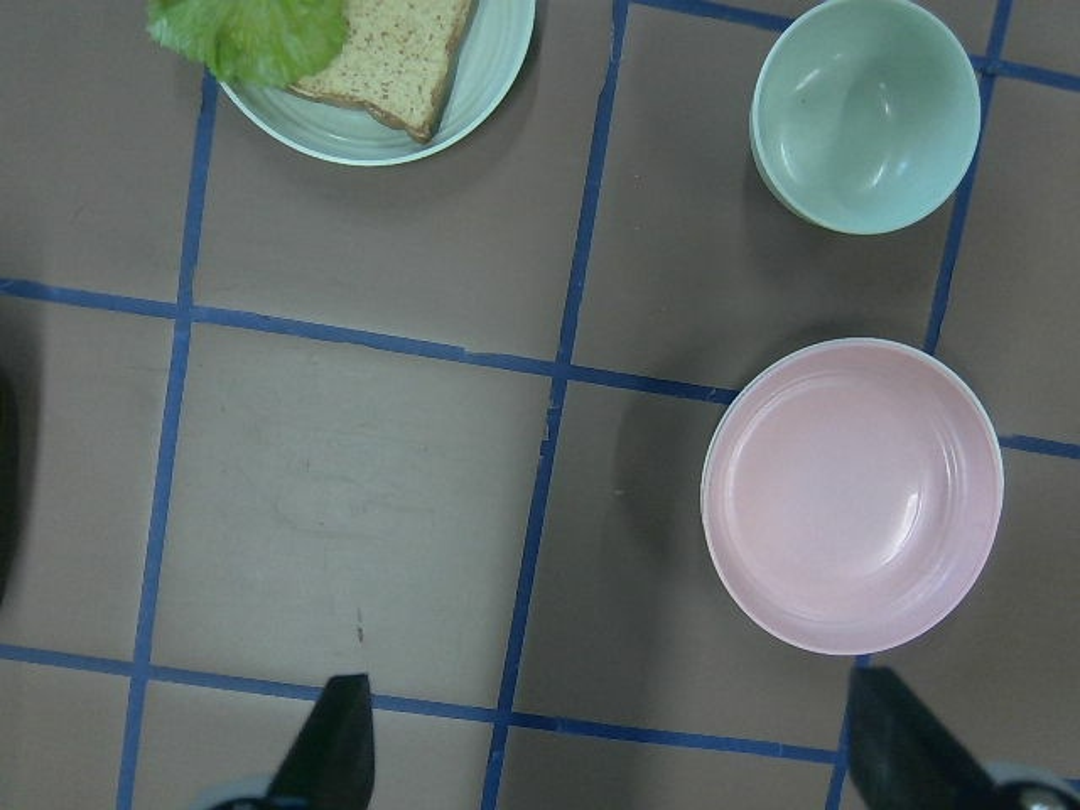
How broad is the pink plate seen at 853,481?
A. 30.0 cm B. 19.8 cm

B

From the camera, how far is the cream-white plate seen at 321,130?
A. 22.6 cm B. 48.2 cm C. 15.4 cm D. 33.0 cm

B

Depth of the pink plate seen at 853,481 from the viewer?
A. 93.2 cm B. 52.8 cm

B

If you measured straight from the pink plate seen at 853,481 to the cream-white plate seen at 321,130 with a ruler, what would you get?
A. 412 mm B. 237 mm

A

